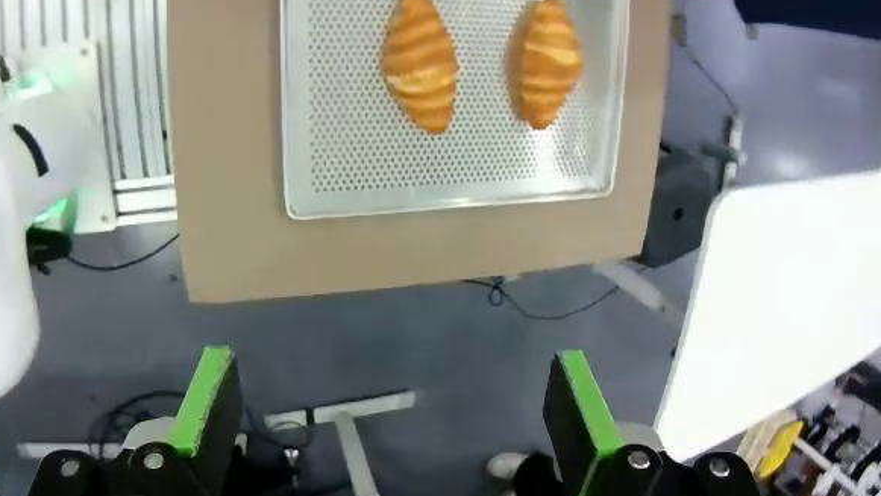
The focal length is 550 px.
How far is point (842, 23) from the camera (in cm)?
50.1
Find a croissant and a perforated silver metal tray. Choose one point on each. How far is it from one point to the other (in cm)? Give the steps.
Croissant: pixel (420, 69), depth ≈ 51.7 cm
Perforated silver metal tray: pixel (357, 156), depth ≈ 57.3 cm
Difference across the image ≈ 10.3 cm
Depth difference = 57.3 − 51.7 = 5.6 cm
Distance = √(difference across the image² + depth difference²) = √(10.3² + 5.6²) = 11.7 cm
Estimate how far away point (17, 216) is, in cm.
39.9
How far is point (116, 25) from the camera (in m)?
0.58
